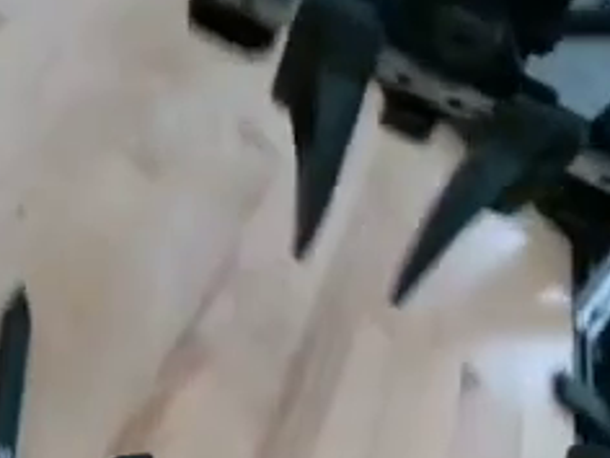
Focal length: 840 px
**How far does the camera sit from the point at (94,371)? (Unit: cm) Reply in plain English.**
The point at (94,371) sits 28.3 centimetres from the camera.

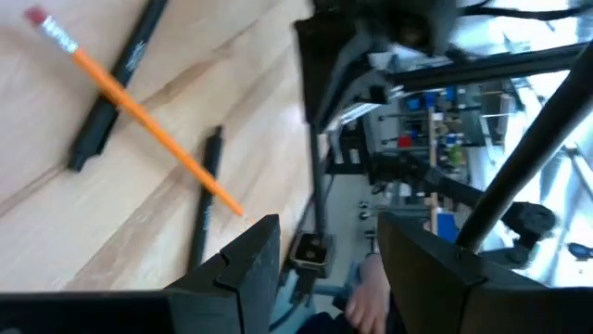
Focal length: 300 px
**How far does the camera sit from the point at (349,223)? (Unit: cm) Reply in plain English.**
The point at (349,223) sits 376.9 centimetres from the camera.

